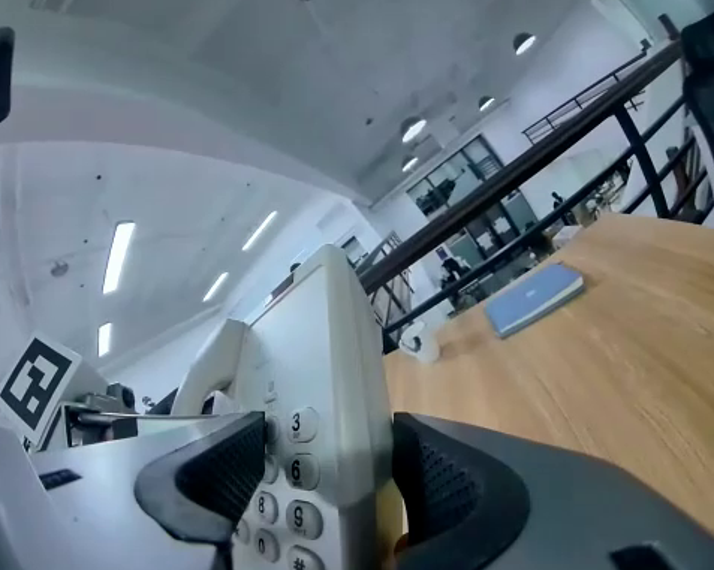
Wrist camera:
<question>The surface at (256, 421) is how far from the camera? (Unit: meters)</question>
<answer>0.081 meters.</answer>
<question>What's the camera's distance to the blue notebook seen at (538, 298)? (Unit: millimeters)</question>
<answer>427 millimeters.</answer>
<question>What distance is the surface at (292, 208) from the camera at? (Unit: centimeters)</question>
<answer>488.3 centimeters.</answer>
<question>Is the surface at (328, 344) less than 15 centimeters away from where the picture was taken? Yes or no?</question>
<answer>Yes.</answer>
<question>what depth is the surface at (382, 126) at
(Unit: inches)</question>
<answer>160.5 inches.</answer>
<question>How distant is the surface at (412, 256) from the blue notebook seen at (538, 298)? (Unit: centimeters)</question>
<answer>42.3 centimeters.</answer>
